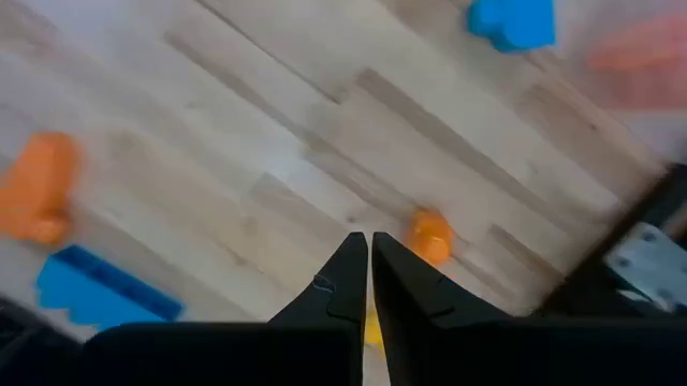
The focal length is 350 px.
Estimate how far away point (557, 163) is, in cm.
31.8
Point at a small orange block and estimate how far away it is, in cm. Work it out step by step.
Location: (37, 181)
Edges: (30, 240), (44, 132)
Size in the image = √((44 - 30)² + (240 - 132)²) = 109 px
Physical size ≈ 10.0 cm
Distance = focal length · physical size / size in the image = 350 · 10.0 / 109 = 32.1 cm
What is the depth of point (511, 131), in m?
0.312
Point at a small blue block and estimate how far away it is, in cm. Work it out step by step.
Location: (108, 299)
Edges: (92, 324), (122, 271)
Size in the image = √((122 - 92)² + (324 - 271)²) = 61 px
Physical size ≈ 5.6 cm
Distance = focal length · physical size / size in the image = 350 · 5.6 / 61 = 32.1 cm
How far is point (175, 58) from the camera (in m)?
0.304
